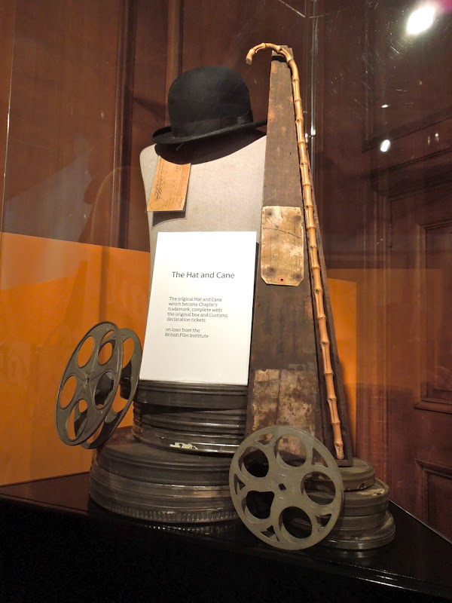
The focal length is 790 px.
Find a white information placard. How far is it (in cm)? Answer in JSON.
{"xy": [200, 307], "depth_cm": 158.1}
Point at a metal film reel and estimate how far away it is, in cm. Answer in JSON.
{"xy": [283, 487], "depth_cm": 138.1}
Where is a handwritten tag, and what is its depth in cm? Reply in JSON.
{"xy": [169, 187], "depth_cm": 166.1}
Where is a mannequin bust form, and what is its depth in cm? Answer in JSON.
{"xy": [211, 184], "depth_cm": 164.9}
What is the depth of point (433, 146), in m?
1.823
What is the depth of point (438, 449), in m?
1.778
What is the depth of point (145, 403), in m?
1.588
